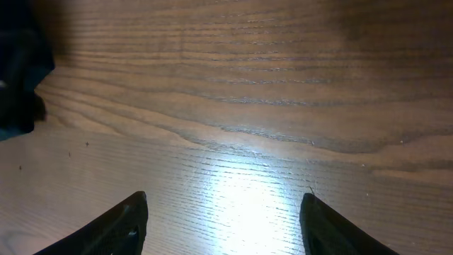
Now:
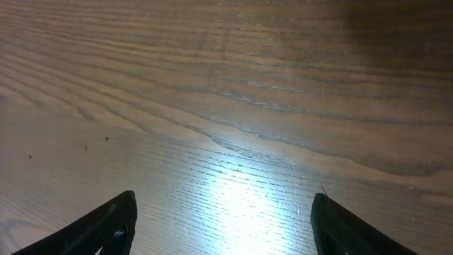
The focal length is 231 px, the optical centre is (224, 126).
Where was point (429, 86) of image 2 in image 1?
[367, 66]
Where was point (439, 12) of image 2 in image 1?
out of view
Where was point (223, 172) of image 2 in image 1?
[193, 166]
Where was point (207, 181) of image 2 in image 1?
[180, 176]
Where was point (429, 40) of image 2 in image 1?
[361, 24]
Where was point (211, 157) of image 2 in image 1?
[181, 153]
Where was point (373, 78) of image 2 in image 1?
[317, 64]
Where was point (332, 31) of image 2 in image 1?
[276, 23]
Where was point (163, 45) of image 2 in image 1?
[128, 51]
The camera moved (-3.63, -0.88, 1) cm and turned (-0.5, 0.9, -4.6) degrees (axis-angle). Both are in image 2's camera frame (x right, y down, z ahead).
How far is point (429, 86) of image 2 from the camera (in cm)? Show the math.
In image 1: (367, 66)
Lens distortion: small
Corrected for the turn = (367, 66) rotated by (0.5, -0.9, 4.6) degrees = (367, 76)
Disparity in x = 367 - 429 = -62 px
Pixels from centre = 367 - 224 = 143 px
Depth = (focal length * move right - pixels from centre * move ahead) / disparity = (231 * (-3.63) - 143 * 1) / (-62) = (-838.53 - 143) / (-62) = -981.53 / (-62) = 15.8 cm
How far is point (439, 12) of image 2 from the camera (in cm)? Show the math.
In image 1: out of view, so can't triangulate
Estimated depth: about 14.8 cm
